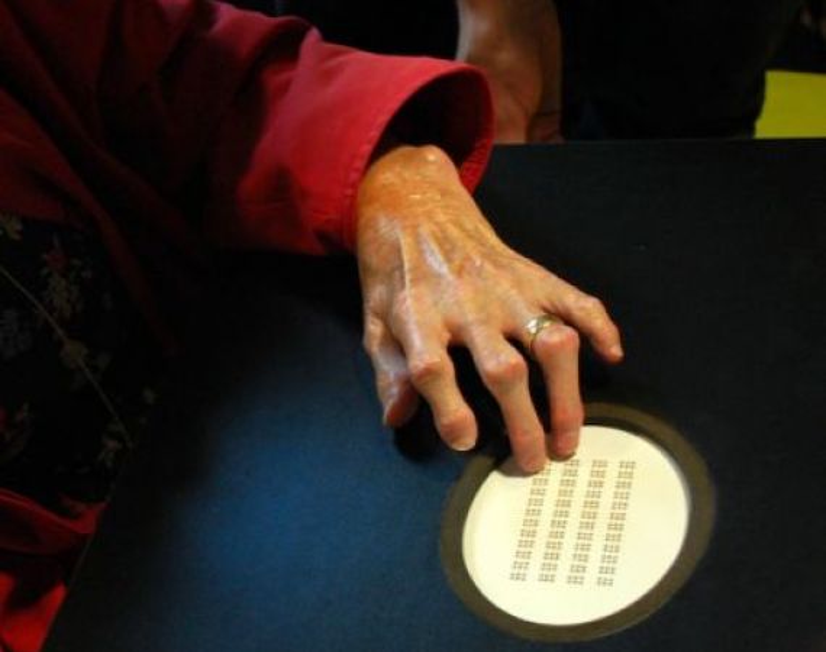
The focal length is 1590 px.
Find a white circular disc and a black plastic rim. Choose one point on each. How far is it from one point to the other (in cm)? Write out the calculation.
White circular disc: pixel (578, 531), depth ≈ 77.3 cm
Black plastic rim: pixel (629, 612), depth ≈ 72.8 cm
Offset in the image plane ≈ 3.6 cm
Depth offset = 77.3 - 72.8 = 4.5 cm
Total distance = √(offset in the image plane² + depth offset²) = √(3.6² + 4.5²) = 5.8 cm
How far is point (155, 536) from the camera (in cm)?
84.9
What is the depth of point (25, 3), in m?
0.910
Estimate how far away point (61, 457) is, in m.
0.960
